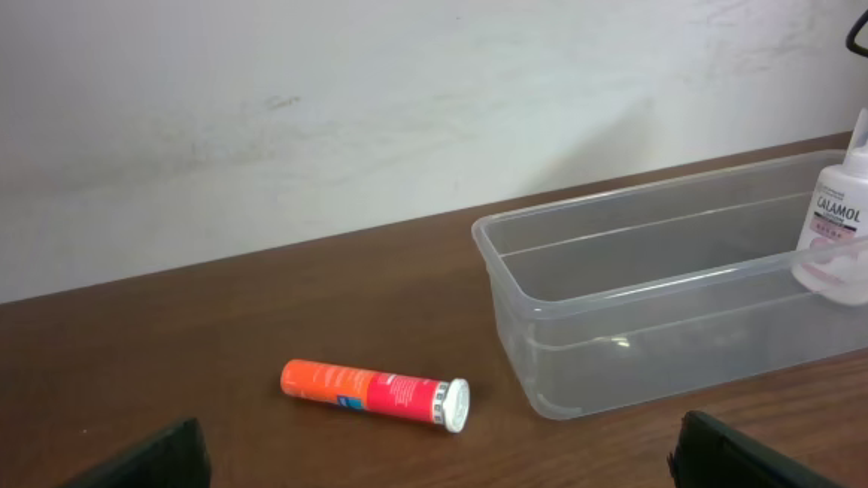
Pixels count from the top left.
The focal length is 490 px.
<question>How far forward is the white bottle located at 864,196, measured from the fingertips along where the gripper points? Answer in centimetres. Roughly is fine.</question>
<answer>24 cm.</answer>
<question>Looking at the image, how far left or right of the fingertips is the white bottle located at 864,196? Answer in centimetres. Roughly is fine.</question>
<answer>Right 28 cm.</answer>
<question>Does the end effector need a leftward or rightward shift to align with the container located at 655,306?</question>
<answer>Right.</answer>
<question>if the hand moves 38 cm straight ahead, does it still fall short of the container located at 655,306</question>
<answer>No.</answer>
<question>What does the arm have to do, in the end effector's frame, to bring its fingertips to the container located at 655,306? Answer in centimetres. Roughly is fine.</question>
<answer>Right 12 cm, down 6 cm, forward 16 cm.</answer>
